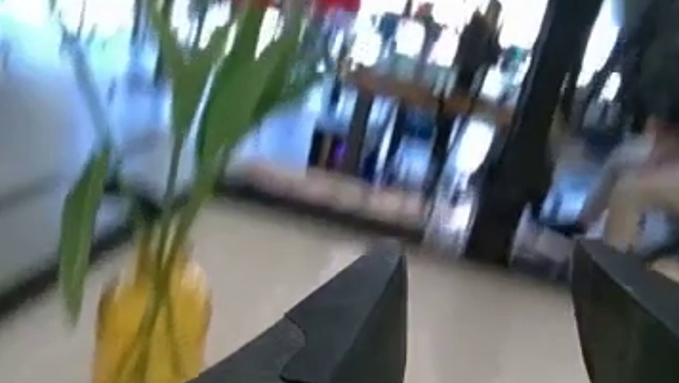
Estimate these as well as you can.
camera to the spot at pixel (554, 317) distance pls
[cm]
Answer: about 68.6 centimetres
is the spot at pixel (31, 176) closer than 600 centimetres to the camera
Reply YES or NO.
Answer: YES
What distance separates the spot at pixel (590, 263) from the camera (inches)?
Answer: about 3.6 inches
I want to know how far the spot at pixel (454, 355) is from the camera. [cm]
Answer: about 57.6 centimetres
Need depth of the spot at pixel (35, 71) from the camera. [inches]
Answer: about 171.2 inches
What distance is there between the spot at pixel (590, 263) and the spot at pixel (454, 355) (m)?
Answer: about 0.509 metres
